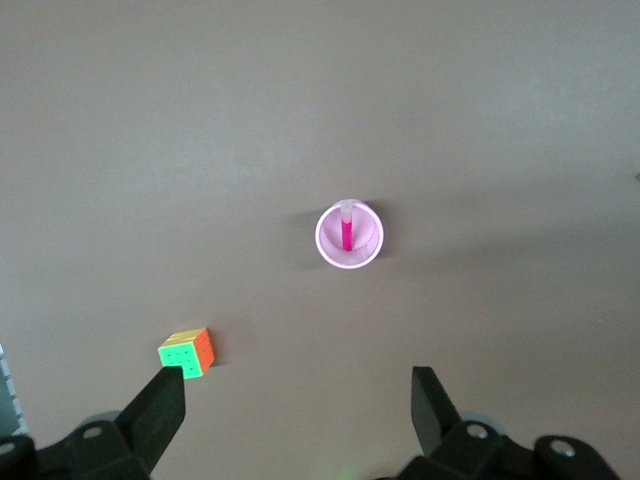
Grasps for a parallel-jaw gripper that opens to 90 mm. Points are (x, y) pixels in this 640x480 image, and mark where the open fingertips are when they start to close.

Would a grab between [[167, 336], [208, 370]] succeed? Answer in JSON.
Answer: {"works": true}

